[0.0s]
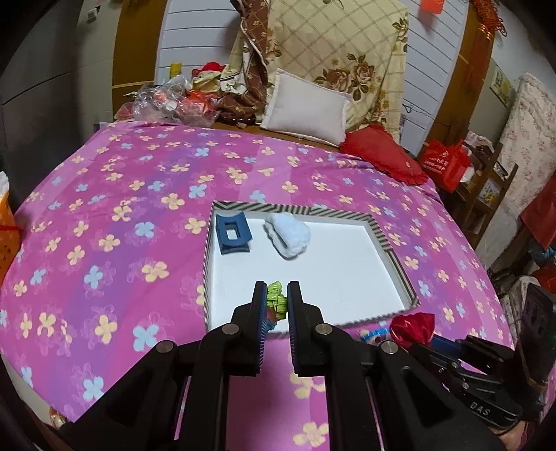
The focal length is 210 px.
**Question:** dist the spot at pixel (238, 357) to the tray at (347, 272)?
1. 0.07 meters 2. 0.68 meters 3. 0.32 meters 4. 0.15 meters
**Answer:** 3.

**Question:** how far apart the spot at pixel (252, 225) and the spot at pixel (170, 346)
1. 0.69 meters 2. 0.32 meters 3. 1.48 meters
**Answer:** 2.

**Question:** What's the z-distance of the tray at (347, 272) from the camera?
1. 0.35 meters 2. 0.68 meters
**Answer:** 1.

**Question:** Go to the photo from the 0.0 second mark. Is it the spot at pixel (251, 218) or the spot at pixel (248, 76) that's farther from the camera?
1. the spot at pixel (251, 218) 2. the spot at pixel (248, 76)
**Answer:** 2.

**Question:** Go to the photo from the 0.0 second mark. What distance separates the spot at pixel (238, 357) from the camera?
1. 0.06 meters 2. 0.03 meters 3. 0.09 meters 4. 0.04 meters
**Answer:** 1.

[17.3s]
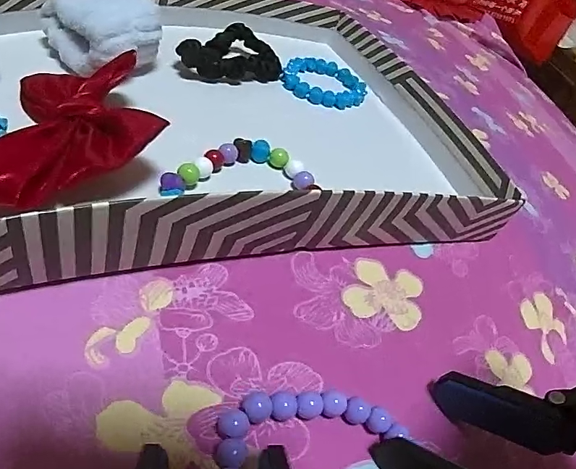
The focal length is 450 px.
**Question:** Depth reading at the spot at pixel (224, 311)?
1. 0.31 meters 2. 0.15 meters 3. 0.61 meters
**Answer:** 2.

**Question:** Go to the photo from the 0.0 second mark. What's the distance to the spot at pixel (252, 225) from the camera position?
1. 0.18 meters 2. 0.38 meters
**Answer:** 2.

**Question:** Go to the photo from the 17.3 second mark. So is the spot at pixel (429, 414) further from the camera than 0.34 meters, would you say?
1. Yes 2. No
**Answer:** 2.

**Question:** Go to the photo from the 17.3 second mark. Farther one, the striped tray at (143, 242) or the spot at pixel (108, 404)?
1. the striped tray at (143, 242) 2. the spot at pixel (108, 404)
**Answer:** 1.

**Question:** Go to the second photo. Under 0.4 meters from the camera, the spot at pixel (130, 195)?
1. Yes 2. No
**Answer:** 1.

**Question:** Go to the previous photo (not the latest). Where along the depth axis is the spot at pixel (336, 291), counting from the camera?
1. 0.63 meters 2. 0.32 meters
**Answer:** 2.

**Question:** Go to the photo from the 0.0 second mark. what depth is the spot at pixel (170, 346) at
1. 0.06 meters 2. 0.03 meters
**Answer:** 1.

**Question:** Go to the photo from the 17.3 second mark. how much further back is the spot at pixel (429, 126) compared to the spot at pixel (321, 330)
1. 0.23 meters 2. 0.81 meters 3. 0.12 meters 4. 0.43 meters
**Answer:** 3.

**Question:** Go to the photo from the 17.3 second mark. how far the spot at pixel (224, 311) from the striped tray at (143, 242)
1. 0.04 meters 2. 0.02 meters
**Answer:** 1.

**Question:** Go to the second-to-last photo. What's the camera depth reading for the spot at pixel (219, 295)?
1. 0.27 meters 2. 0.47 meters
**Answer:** 1.

